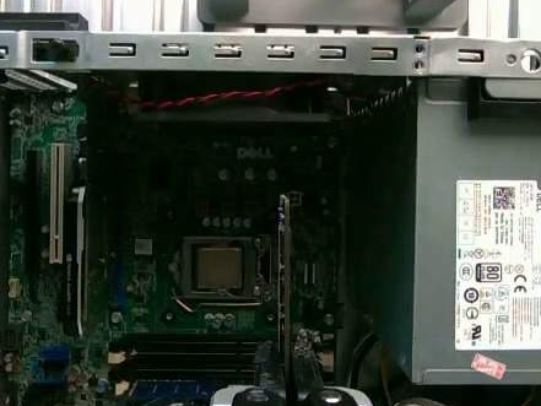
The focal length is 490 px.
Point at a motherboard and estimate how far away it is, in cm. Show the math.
Position in the image: (147, 287)
Edges: (10, 257), (337, 271)
Span in pixels = sqrt((337 - 10)**2 + (271 - 257)**2) = 327 px
Actual span ~ 24.2 cm
Depth = focal length * actual span / span in pixels = 490 * 24.2 / 327 = 36.3 cm
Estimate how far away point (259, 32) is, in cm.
37.8
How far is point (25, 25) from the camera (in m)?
0.230
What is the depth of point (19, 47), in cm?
20.2
